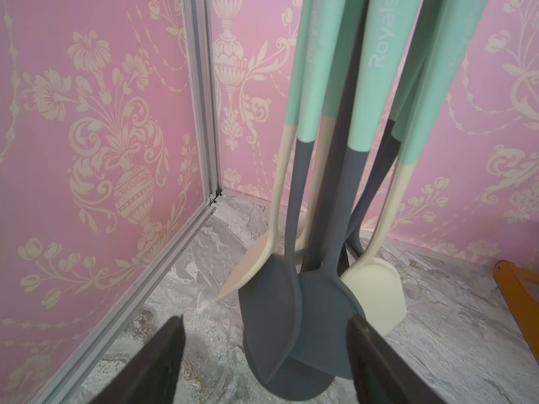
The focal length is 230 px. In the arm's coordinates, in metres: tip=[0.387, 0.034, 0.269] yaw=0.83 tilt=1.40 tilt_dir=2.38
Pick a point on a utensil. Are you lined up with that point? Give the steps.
Utensil: at (331, 304)
Where the gripper would land if lowered straight down: below the image
Error right in the image ≈ 0.066 m
Error up in the image ≈ 0.062 m
Image right, in the arm's axes = (cos(yaw), sin(yaw)) = (cos(0.83), sin(0.83)) = (0.675, 0.738)
Image up, in the arm's axes = (-sin(yaw), cos(yaw)) = (-0.738, 0.675)
Move = error right × image right + error up × image up = 0.066 × (0.675, 0.738) + 0.062 × (-0.738, 0.675) = (-0.001, 0.091) m
New position = tip + move = (0.387, 0.034) + (-0.001, 0.091) = (0.386, 0.125) m
Distance to move = √((-0.001)² + 0.091²) = 0.091 m
Lined up (within 0.02 m)? 0.091 ≥ 0.02, so no
